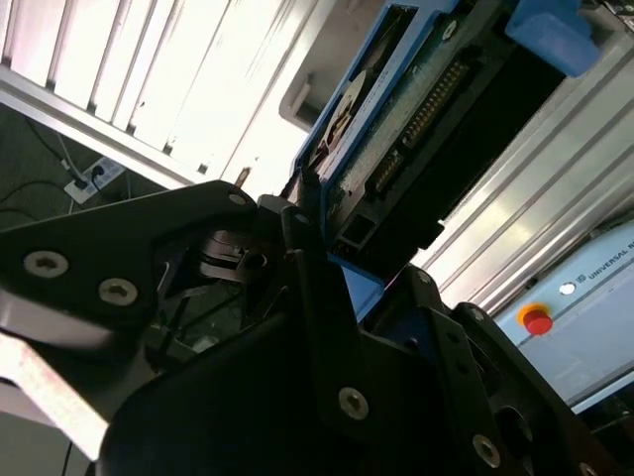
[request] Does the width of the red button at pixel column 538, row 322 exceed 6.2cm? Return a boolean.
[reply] false
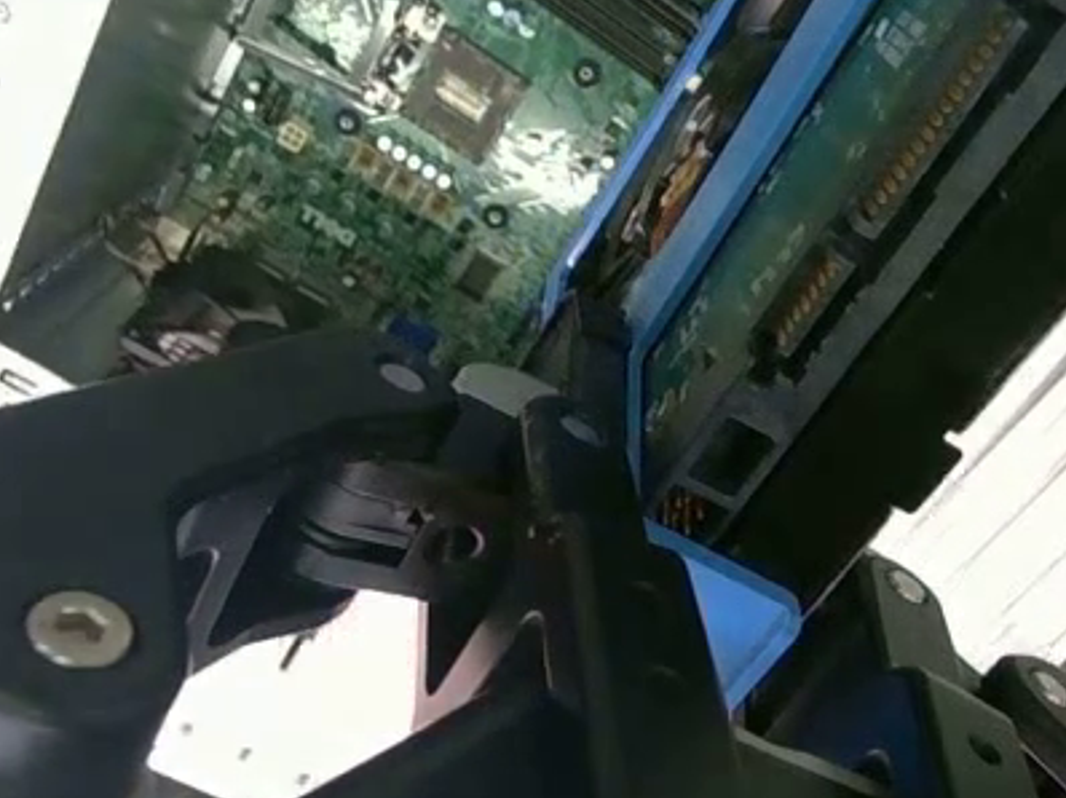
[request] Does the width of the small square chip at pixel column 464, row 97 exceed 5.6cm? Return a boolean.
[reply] false
